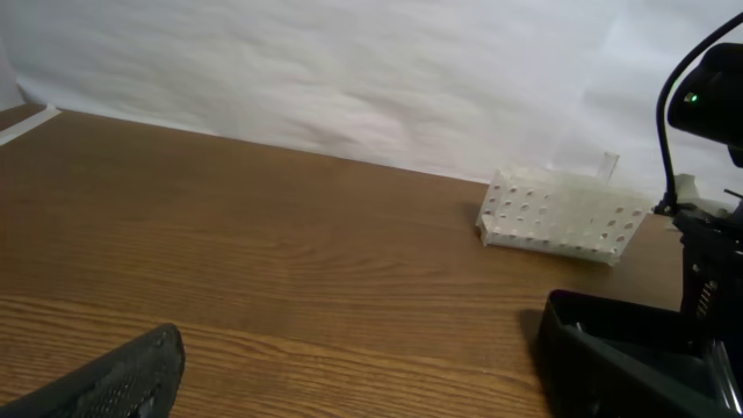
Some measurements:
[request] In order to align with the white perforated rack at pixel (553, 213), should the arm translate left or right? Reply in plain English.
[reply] Easy: right.
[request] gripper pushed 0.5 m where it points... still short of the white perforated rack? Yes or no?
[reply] No
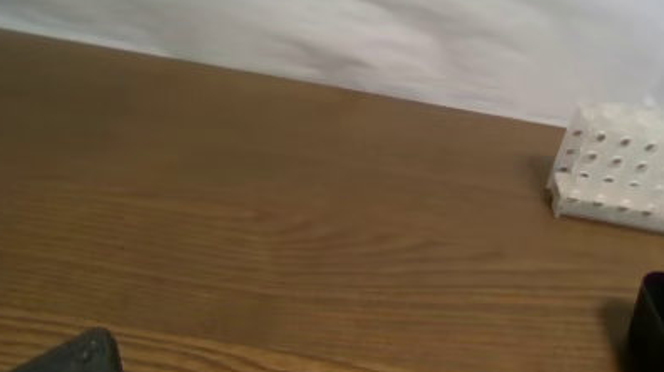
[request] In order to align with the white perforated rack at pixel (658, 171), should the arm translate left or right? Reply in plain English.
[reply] Easy: right.
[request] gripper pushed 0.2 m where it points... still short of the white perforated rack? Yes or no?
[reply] Yes
